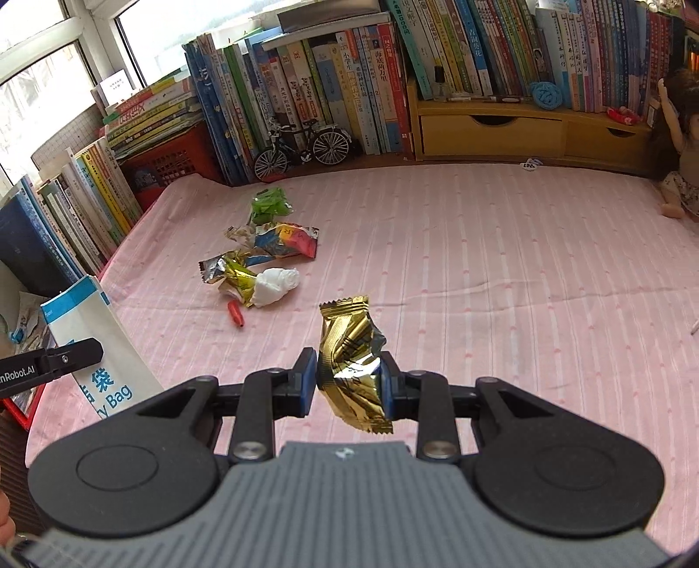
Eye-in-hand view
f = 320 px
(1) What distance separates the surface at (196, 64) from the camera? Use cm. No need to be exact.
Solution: roughly 41 centimeters
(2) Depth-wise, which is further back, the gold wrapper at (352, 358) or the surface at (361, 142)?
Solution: the surface at (361, 142)
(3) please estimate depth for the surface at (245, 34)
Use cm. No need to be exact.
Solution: roughly 48 centimeters
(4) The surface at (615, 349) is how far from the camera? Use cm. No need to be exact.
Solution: roughly 23 centimeters
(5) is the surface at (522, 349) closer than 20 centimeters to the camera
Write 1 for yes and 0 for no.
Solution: 0
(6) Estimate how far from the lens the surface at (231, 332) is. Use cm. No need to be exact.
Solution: roughly 35 centimeters
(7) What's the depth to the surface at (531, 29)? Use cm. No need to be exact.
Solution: roughly 34 centimeters
